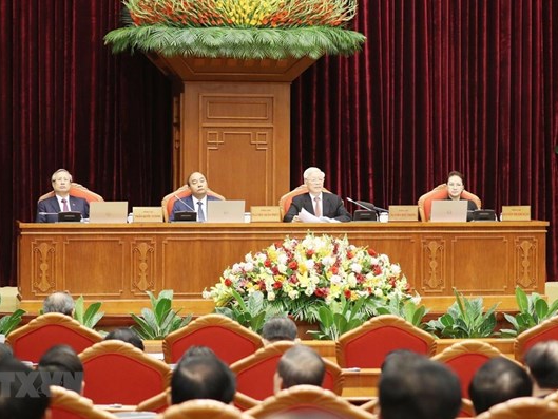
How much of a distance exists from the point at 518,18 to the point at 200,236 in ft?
26.1

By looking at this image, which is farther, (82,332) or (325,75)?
(325,75)

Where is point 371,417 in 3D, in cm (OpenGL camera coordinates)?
(24, -54, -544)

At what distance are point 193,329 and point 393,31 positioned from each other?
556 inches

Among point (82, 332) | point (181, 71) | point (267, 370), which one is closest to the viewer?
point (267, 370)

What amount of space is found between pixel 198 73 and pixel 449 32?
4.20 metres

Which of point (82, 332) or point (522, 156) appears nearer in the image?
point (82, 332)

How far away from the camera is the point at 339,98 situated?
75.7ft

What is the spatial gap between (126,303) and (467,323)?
482 centimetres

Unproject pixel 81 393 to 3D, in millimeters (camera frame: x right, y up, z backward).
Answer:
(-637, -592, -6806)

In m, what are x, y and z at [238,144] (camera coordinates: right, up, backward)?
(-0.39, 0.64, -20.56)

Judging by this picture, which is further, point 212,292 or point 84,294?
point 84,294

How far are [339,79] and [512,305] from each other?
21.7ft

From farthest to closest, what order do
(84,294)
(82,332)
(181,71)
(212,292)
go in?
(181,71), (84,294), (212,292), (82,332)

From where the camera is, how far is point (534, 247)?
1743 centimetres

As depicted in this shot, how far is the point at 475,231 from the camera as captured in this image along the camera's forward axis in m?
17.3

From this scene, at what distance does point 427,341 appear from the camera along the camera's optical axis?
30.6 ft

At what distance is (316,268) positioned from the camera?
13.3 meters

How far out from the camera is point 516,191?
23.8 meters

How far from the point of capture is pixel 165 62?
65.2 ft

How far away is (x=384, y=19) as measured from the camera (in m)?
23.1

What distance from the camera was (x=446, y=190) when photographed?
772 inches

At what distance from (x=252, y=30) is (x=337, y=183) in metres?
4.54
